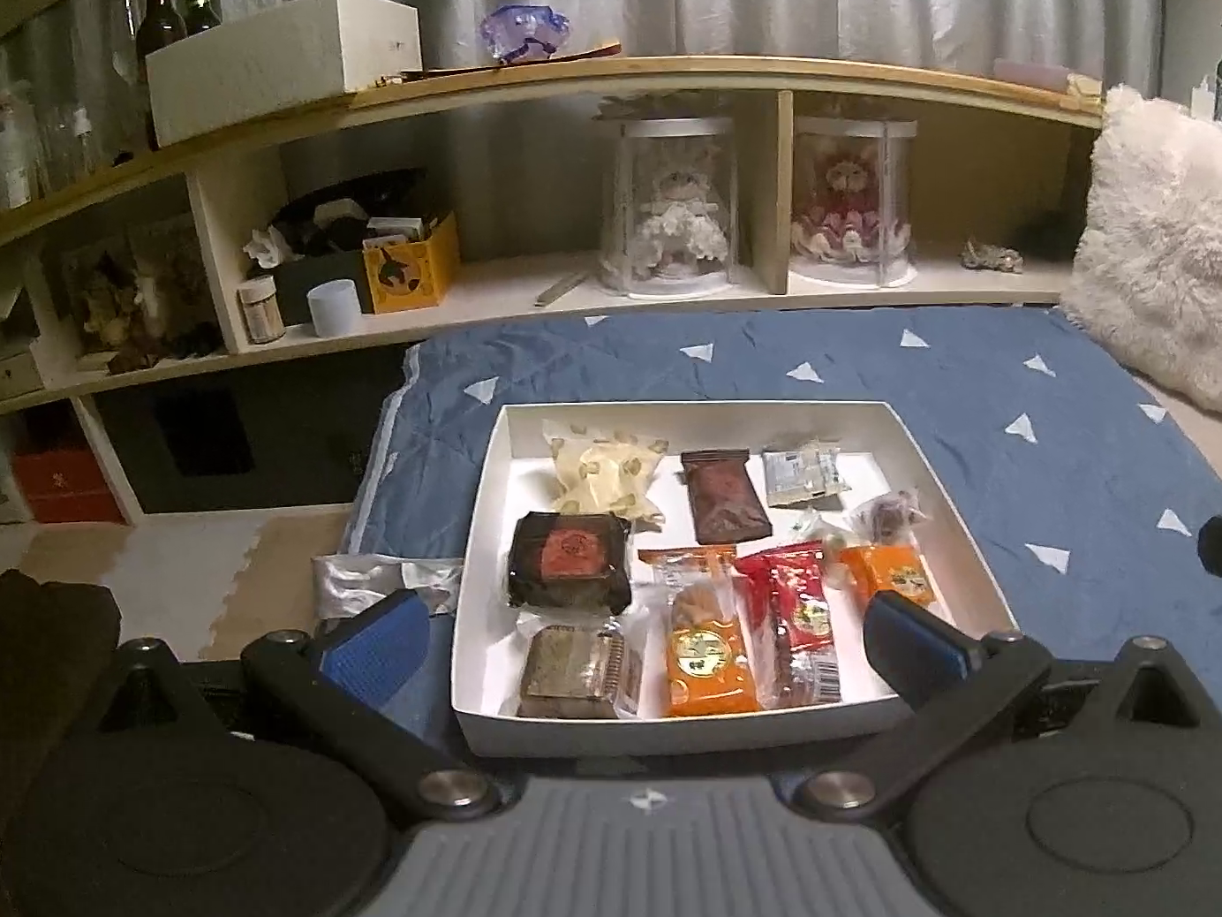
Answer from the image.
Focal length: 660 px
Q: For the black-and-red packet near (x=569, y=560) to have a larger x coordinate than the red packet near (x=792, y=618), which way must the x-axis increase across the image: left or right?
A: left
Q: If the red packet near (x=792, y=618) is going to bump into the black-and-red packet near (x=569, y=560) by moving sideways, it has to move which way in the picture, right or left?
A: left
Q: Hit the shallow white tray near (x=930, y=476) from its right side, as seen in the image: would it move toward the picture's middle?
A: yes
